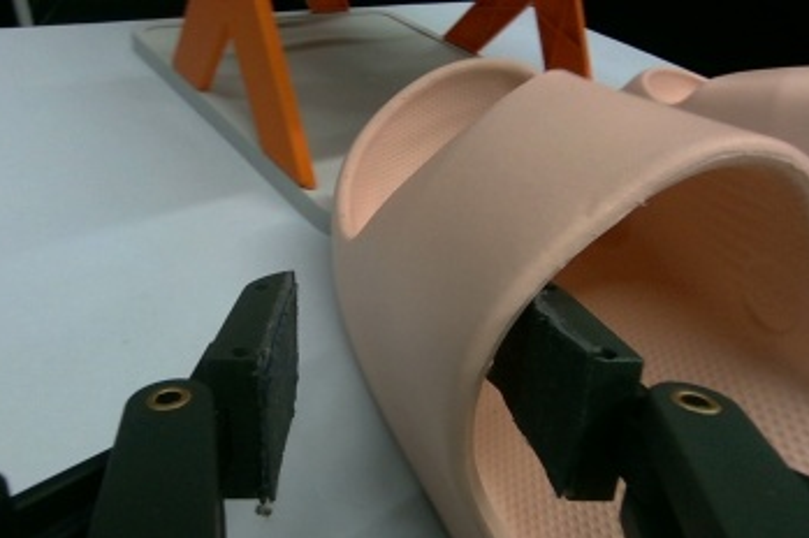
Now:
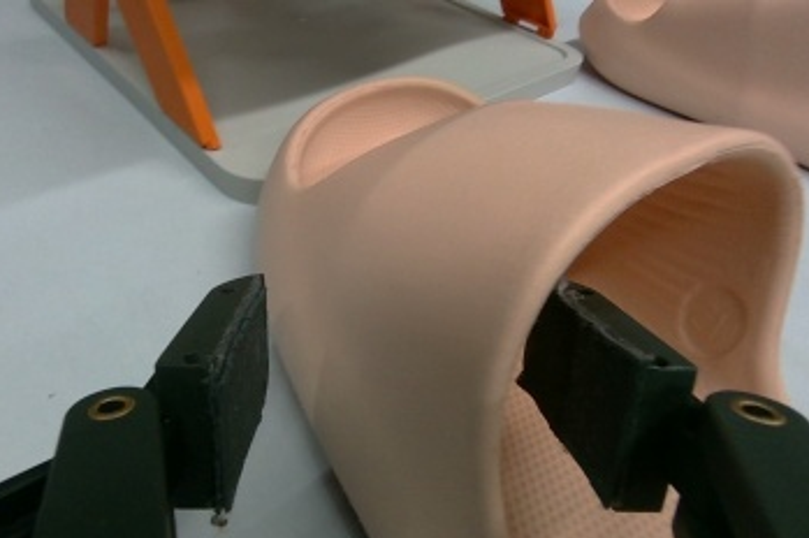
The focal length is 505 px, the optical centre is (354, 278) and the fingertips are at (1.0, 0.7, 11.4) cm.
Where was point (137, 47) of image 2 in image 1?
[248, 93]
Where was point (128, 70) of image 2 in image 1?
[230, 114]
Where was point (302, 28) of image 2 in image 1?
[373, 86]
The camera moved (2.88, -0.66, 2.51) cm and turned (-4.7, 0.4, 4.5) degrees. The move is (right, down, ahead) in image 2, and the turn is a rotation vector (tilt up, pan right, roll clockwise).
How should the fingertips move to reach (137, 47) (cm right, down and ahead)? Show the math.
In image 1: (248, 93)
Lens distortion: small
With the camera's turn undone = (248, 93) rotated by (4.7, -0.4, -4.5) degrees = (224, 54)
Parallax in x = 224 − 137 = 87 px
Pixels from centre = 224 − 354 = -130 px
Depth = (focal length × move right − pixels from centre × move ahead) ÷ parallax = (505 × 2.88 − (-130) × 2.51) ÷ 87 = (1454.4 − (-326.3)) ÷ 87 = 1780.7 ÷ 87 = 20.5 cm
Right of the camera ≈ -8.9 cm
Down from the camera ≈ -9.5 cm
From the fingertips = (right, down, depth) − fingertips = (-8.9, -9.5, 20.5) − (1.0, 0.7, 11.4) = (-9.9, -10.2, 9.1) cm
Would closing now pinch that exact spot? no
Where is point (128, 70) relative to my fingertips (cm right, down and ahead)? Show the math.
In image 1: (230, 114)
Lens distortion: small
With the camera's turn undone = (230, 114) rotated by (4.7, -0.4, -4.5) degrees = (208, 77)
Parallax in x = 208 − 128 = 80 px
Pixels from centre = 208 − 354 = -146 px
Depth = (focal length × move right − pixels from centre × move ahead) ÷ parallax = (505 × 2.88 − (-146) × 2.51) ÷ 80 = (1454.4 − (-366.46)) ÷ 80 = 1820.86 ÷ 80 = 22.8 cm
Right of the camera = (x − centre x) × depth ÷ focal length = (128 − 354) × 22.8 ÷ 505 = -10.2 cm
Down from the camera = (y − centre y) × depth ÷ focal length = (70 − 278) × 22.8 ÷ 505 = -9.4 cm
From the fingertips = (right, down, depth) − fingertips = (-10.2, -9.4, 22.8) − (1.0, 0.7, 11.4) = (-11.2, -10.1, 11.4) cm
Would closing now pinch that exact spot? no
